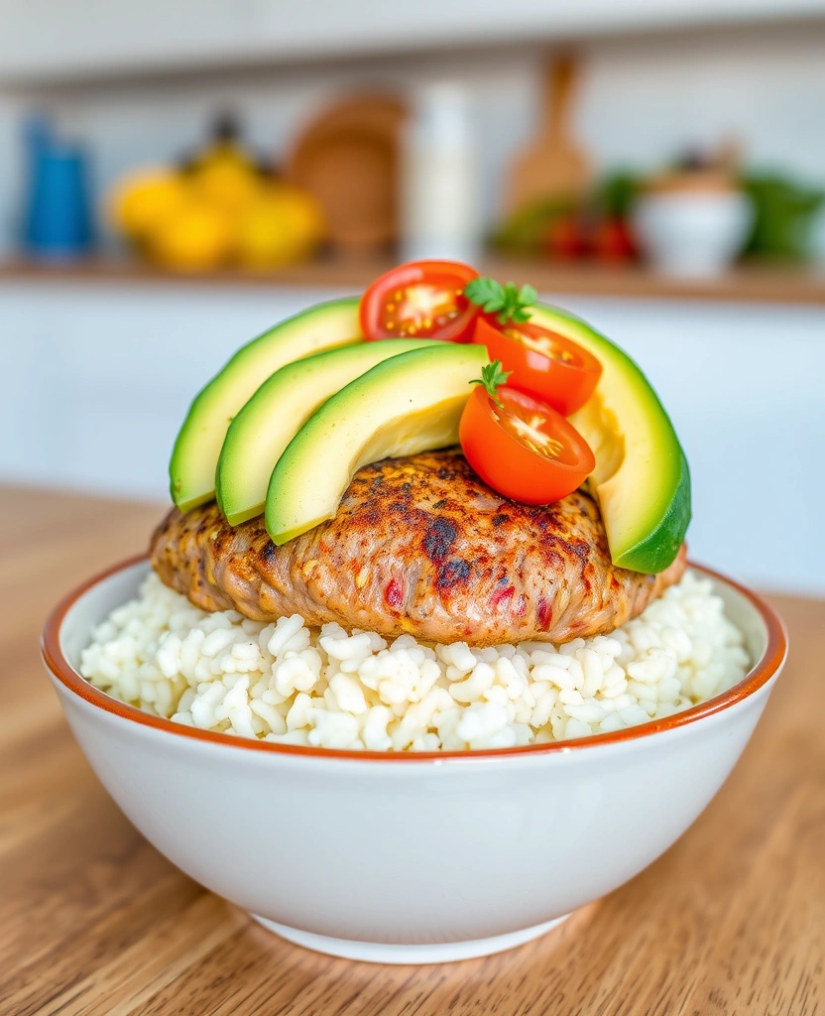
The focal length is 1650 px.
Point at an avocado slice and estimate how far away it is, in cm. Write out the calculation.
Pixel: (630, 454)
Edge pixels: (571, 314), (666, 566)
Size in pixels = sqrt((666 - 571)**2 + (566 - 314)**2) = 269 px
True size ~ 6.2 cm
Depth = focal length * true size / size in pixels = 1650 * 6.2 / 269 = 38.0 cm
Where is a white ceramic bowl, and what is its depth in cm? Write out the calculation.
Pixel: (410, 810)
Edge pixels: (115, 800), (699, 810)
Size in pixels = sqrt((699 - 115)**2 + (810 - 800)**2) = 584 px
True size ~ 11.9 cm
Depth = focal length * true size / size in pixels = 1650 * 11.9 / 584 = 33.6 cm
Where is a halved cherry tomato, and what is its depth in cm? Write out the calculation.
Pixel: (524, 447)
Edge pixels: (464, 411), (583, 481)
Size in pixels = sqrt((583 - 464)**2 + (481 - 411)**2) = 138 px
True size ~ 3.1 cm
Depth = focal length * true size / size in pixels = 1650 * 3.1 / 138 = 37.1 cm
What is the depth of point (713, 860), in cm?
40.0
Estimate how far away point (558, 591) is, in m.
0.36
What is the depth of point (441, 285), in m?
0.40
